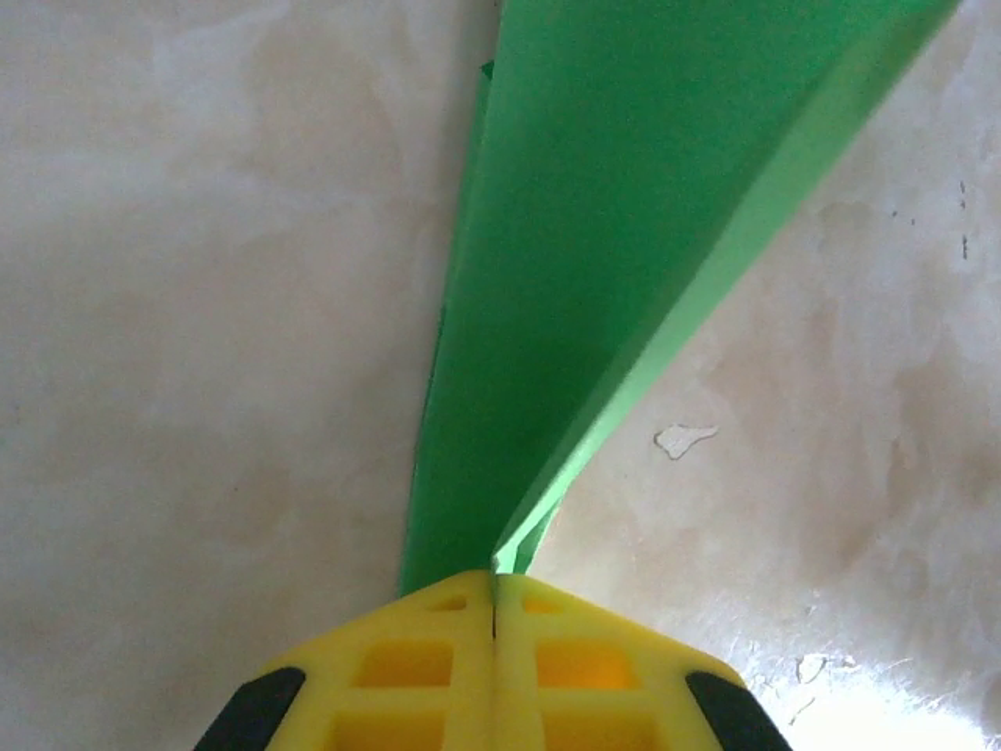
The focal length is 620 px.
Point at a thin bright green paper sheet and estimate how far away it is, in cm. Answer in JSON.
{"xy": [651, 133], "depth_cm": 10.6}
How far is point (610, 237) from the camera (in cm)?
10.5
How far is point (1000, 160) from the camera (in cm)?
17.6
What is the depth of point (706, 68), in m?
0.107
